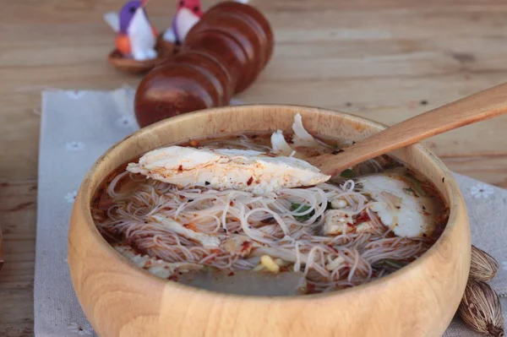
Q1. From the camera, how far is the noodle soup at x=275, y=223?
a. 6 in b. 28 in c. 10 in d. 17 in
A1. d

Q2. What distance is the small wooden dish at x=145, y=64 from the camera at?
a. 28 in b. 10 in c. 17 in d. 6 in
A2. a

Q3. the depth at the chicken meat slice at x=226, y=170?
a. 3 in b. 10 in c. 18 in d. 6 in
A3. c

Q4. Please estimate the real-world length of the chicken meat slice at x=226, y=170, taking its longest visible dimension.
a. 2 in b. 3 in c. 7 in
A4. b

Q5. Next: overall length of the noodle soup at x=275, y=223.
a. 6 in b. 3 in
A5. a

